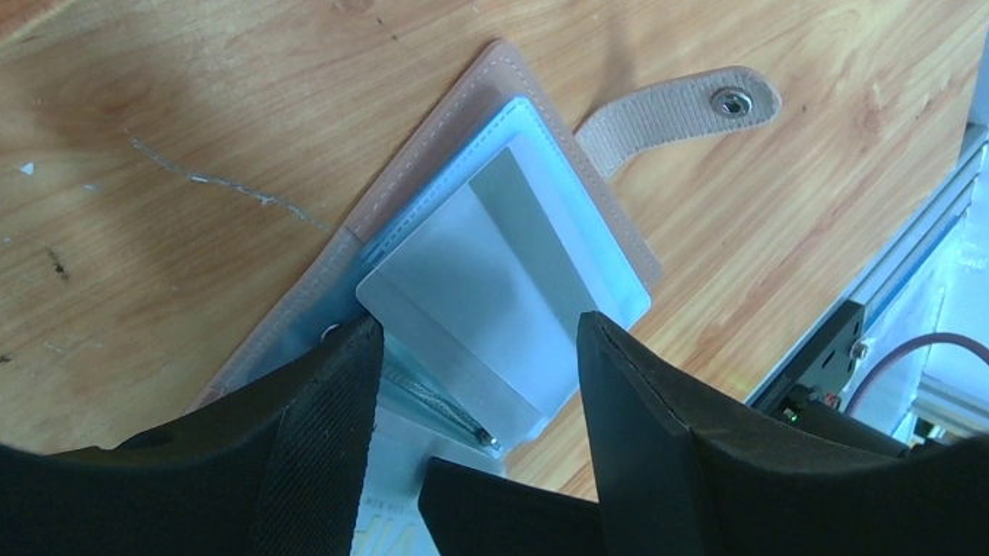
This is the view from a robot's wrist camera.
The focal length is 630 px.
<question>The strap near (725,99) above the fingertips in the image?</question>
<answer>yes</answer>
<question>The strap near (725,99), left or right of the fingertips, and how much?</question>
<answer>67 millimeters to the right</answer>
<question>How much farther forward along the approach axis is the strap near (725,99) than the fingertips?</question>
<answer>~56 millimeters</answer>
